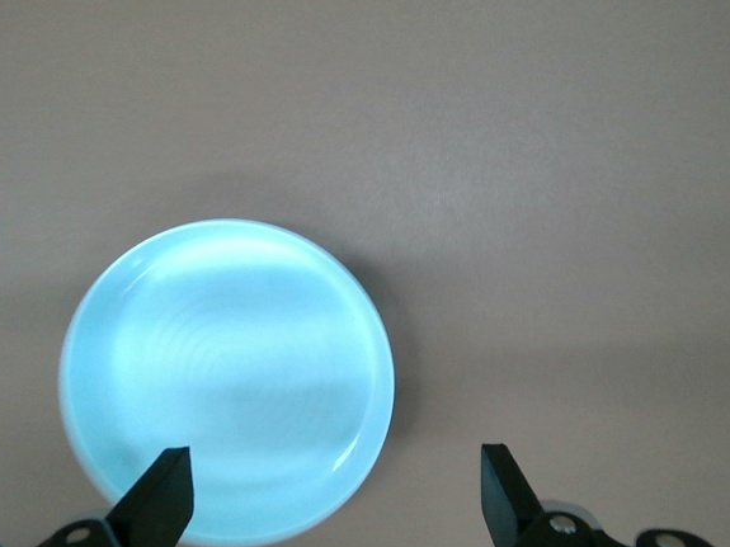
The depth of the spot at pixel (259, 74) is 27.6 cm.
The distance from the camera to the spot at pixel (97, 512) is 29.0 cm.
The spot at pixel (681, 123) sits 27.7 cm from the camera.
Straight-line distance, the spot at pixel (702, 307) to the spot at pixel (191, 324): 29.8 cm.
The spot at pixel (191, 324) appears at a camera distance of 28.2 cm.
